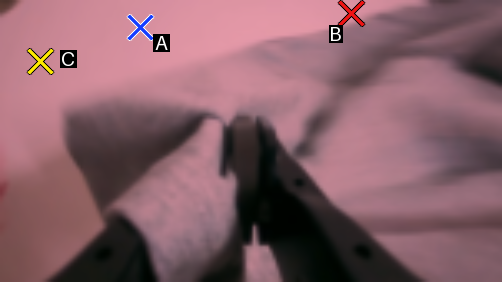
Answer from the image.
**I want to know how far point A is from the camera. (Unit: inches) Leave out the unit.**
14.4

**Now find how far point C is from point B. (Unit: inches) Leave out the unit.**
14.7

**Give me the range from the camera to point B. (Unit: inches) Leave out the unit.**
13.4

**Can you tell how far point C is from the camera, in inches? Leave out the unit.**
14.2

